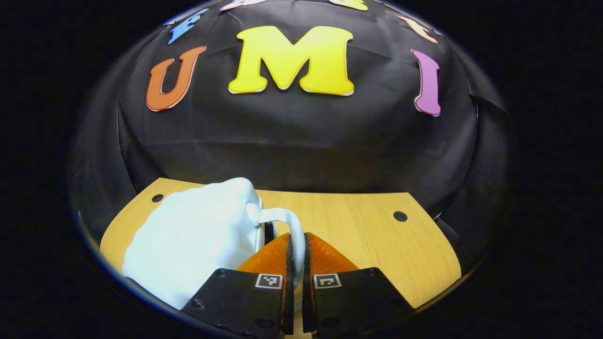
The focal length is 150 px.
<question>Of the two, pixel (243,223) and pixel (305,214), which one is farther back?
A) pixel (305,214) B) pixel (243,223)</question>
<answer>A</answer>
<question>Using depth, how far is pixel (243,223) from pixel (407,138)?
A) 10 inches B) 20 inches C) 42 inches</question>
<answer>B</answer>
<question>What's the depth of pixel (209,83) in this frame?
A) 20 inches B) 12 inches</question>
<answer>B</answer>
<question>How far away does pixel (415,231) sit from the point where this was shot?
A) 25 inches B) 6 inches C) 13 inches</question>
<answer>C</answer>
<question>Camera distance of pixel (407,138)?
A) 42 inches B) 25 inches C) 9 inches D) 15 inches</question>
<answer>D</answer>
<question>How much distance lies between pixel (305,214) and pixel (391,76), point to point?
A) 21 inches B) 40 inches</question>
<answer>A</answer>
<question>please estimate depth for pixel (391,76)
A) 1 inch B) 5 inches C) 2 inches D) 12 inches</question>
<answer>D</answer>
